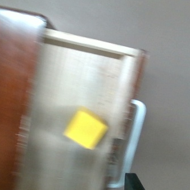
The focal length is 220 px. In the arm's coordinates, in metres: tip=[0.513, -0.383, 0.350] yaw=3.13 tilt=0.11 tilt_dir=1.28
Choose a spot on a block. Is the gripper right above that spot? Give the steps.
Block: pixel (86, 129)
Going straight down, the gripper lands at: (73, 106)
Gap right in the picture: about 0.023 m
Gap up in the picture: about -0.026 m
Picture right, in the arm's axes = (cos(yaw), sin(yaw)) = (cos(3.13), sin(3.13)) = (-1.000, 0.012)
Picture up, in the arm's axes = (-sin(yaw), cos(yaw)) = (-0.012, -1.000)
Move = gap right * picture right + gap up * picture up = 0.023 * (-1.000, 0.012) + (-0.026) * (-0.012, -1.000) = (-0.023, 0.026) m
Target = tip + move = (0.513, -0.383) + (-0.023, 0.026) = (0.490, -0.357) m
Length of the move = sqrt((-0.023)^2 + 0.026^2) = 0.035 m
Lined up (within 0.02 m)? 0.035 >= 0.02, so no
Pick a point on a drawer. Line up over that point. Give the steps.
Drawer: pixel (73, 73)
Going straight down, the gripper lands at: (73, 106)
Gap right in the picture: about 0.002 m
Gap up in the picture: about 0.060 m
Picture right, in the arm's axes = (cos(yaw), sin(yaw)) = (cos(3.13), sin(3.13)) = (-1.000, 0.012)
Picture up, in the arm's axes = (-sin(yaw), cos(yaw)) = (-0.012, -1.000)
Move = gap right * picture right + gap up * picture up = 0.002 * (-1.000, 0.012) + 0.060 * (-0.012, -1.000) = (-0.003, -0.060) m
Target = tip + move = (0.513, -0.383) + (-0.003, -0.060) = (0.510, -0.443) m
Length of the move = sqrt((-0.003)^2 + (-0.060)^2) = 0.060 m
Lined up before moving (within 0.02 m)? 0.060 >= 0.02, so no
